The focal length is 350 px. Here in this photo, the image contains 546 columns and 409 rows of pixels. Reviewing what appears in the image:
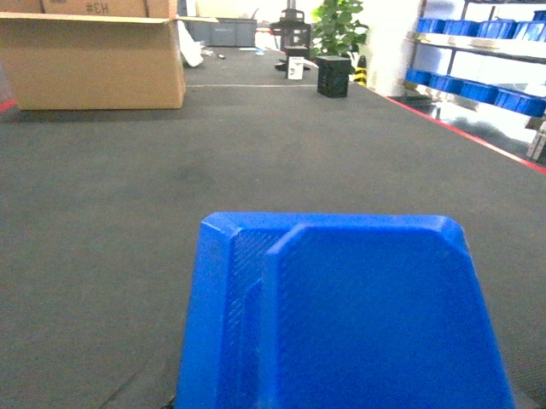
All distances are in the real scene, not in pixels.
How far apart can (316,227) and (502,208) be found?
66.3 centimetres

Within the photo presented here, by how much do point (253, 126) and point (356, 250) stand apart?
3.028 ft

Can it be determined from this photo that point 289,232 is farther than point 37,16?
No

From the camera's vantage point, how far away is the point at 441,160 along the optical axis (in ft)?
2.625

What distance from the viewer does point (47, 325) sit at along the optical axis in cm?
35.2

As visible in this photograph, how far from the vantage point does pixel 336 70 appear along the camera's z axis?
1.254 meters

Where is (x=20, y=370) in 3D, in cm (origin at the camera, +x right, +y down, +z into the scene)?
(-23.3, 14.1, 31.0)

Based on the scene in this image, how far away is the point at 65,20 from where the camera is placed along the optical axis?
0.829m

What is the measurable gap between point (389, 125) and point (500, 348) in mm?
792

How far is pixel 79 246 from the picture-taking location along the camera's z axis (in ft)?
1.532

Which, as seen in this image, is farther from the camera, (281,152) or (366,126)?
(366,126)

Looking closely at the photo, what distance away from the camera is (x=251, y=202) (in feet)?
1.933

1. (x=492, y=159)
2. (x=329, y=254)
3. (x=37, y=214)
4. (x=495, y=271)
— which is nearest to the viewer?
(x=329, y=254)

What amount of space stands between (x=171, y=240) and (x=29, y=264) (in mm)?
173

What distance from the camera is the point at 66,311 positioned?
369mm

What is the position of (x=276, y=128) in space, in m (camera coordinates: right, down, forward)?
(-0.008, -0.238, 0.957)

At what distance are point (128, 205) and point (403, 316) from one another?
0.566 metres

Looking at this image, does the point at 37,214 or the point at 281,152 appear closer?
the point at 37,214

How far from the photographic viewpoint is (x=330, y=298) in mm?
70

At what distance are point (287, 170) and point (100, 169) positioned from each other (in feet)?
1.218

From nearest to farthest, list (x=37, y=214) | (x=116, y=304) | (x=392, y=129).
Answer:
(x=116, y=304) < (x=37, y=214) < (x=392, y=129)

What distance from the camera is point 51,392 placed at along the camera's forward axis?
294 millimetres

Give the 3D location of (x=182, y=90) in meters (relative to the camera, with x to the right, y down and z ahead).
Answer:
(-0.331, -0.422, 1.176)
